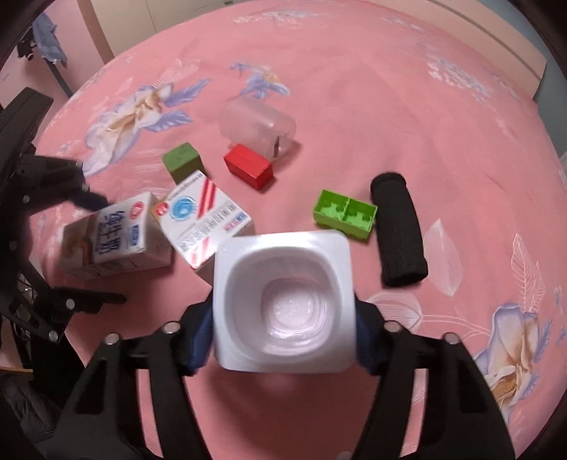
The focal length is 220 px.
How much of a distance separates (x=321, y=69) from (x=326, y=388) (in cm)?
37.0

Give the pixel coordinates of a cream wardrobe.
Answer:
[117, 21]

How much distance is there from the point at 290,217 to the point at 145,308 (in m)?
0.134

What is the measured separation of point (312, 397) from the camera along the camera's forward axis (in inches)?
4.41

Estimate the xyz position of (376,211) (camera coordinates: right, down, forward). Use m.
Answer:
(0.069, -0.015, 0.145)

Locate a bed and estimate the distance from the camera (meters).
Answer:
[407, 105], 0.220 meters

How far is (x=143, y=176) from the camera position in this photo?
184mm

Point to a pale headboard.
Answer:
(488, 38)

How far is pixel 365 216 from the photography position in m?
0.146

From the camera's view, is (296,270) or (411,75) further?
(411,75)

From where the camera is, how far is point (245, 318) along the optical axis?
91 millimetres

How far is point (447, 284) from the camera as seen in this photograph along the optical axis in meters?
0.133

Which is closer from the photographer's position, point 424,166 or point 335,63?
point 424,166

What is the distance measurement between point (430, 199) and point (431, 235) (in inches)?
1.44

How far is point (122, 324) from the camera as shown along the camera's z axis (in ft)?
0.424

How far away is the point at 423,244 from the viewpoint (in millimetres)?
148

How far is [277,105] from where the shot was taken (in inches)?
8.33

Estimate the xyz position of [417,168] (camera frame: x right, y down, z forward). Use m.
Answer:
(0.135, -0.063, 0.179)

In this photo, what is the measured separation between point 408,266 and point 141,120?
338mm

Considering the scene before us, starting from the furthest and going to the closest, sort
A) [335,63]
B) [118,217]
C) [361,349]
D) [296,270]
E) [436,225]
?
1. [335,63]
2. [436,225]
3. [118,217]
4. [296,270]
5. [361,349]
